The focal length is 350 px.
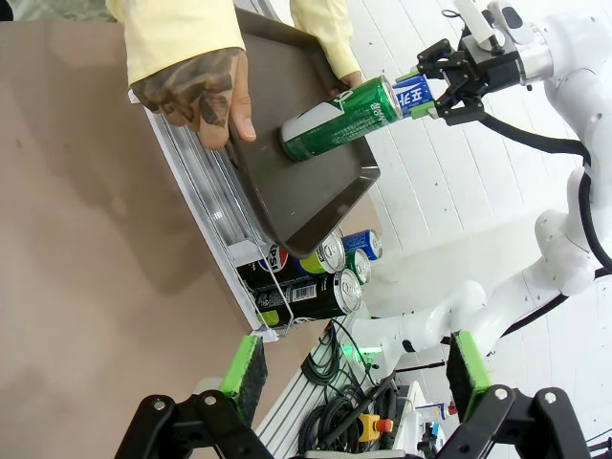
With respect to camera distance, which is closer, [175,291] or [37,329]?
[37,329]

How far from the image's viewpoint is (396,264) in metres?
2.04

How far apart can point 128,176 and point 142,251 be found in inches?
3.46

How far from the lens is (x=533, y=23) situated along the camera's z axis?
337 millimetres

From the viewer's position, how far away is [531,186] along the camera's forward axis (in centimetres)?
156.3

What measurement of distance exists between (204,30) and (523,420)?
0.963 feet

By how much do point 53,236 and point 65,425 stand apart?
17.4cm

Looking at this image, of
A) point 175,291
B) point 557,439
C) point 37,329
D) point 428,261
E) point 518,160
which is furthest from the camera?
point 428,261

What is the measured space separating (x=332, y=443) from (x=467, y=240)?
1.44 m

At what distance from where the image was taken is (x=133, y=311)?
321 mm

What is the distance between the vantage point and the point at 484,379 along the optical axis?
10.0 centimetres

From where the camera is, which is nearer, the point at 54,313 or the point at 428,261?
the point at 54,313

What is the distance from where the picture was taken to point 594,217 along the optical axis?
0.43 metres

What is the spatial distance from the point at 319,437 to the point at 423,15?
197.3 cm

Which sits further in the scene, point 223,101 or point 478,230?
point 478,230

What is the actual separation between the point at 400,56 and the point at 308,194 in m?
1.67

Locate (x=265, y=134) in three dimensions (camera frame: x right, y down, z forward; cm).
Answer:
(-4.4, -11.0, 36.9)

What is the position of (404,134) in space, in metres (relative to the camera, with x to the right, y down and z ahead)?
(0.548, -0.547, 1.799)

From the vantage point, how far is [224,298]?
1.429ft

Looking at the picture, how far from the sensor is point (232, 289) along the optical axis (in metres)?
0.45

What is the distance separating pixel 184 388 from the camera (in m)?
0.34

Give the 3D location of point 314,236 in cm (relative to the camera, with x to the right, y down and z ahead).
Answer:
(1.0, 0.3, 37.1)

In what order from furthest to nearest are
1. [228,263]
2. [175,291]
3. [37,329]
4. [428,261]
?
1. [428,261]
2. [228,263]
3. [175,291]
4. [37,329]
